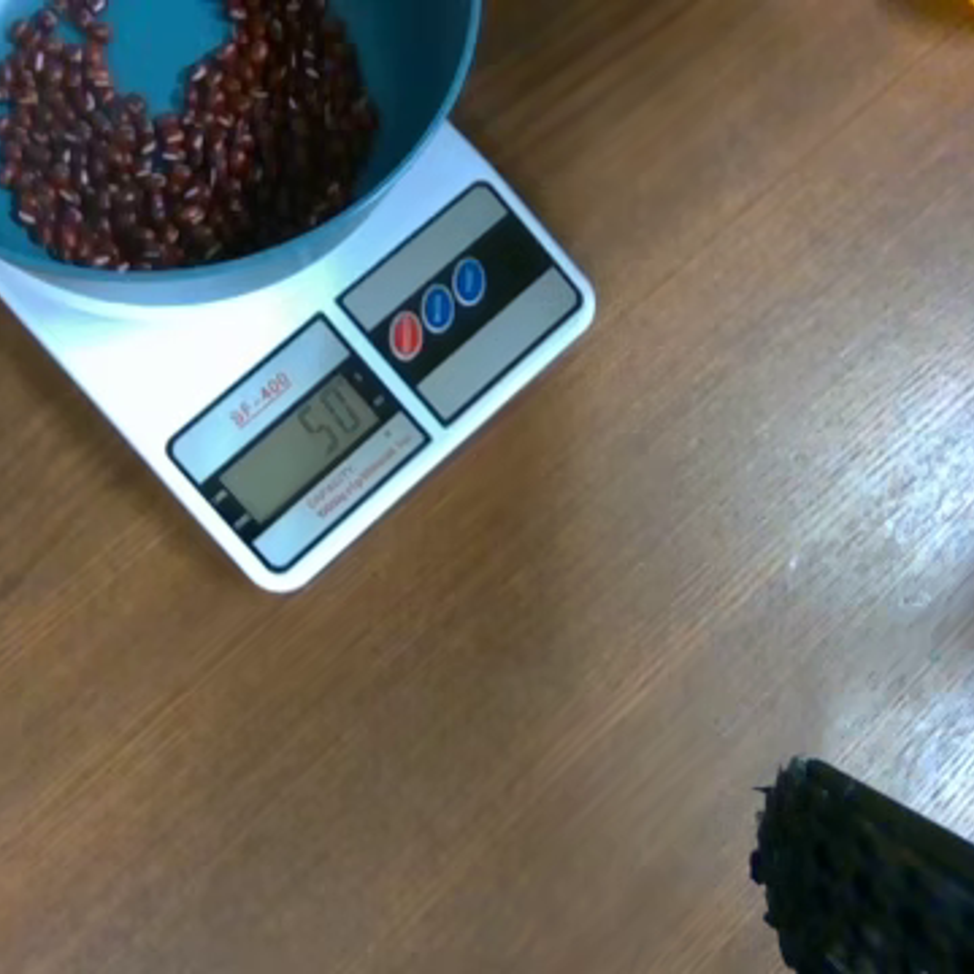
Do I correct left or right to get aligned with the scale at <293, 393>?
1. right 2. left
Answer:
2
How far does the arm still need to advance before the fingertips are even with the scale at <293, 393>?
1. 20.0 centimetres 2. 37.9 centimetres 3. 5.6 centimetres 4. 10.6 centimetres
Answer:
1
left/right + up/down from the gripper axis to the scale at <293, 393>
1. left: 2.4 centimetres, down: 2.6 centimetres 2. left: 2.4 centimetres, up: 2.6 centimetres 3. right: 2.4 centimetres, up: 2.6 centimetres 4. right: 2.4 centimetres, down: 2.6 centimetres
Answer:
1
